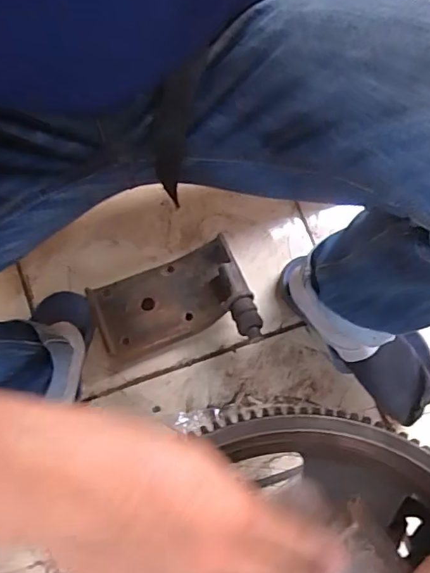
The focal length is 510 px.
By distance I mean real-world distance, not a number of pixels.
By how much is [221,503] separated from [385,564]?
0.147 metres

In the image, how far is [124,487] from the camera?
193 mm

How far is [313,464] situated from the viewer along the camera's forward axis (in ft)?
1.119

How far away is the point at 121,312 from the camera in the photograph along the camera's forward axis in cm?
69.7

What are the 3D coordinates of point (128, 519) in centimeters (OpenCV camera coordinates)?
(-3.3, 9.1, 19.0)

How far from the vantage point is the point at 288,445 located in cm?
35.1

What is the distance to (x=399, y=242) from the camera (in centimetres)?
35.5

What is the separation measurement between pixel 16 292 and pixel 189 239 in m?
0.252

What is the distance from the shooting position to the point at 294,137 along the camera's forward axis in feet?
1.190

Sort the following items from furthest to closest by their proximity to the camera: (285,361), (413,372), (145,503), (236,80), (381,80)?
(285,361), (413,372), (236,80), (381,80), (145,503)

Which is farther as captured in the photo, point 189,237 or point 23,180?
point 189,237

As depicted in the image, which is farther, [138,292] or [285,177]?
[138,292]

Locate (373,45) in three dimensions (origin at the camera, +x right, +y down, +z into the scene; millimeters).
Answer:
(92, -136, 304)

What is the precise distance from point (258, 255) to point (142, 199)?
189 mm

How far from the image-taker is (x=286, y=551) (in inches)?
8.95

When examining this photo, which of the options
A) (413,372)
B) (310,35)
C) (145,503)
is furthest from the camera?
(413,372)

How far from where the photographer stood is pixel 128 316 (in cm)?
69.6

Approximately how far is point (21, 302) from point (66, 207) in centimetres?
32.1

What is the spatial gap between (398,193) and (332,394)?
1.372 ft

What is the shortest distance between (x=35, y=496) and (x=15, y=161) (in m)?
0.304

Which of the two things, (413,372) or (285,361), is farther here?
(285,361)

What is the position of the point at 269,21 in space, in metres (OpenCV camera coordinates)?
(0.039, -0.180, 0.374)

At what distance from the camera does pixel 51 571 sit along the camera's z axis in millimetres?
627
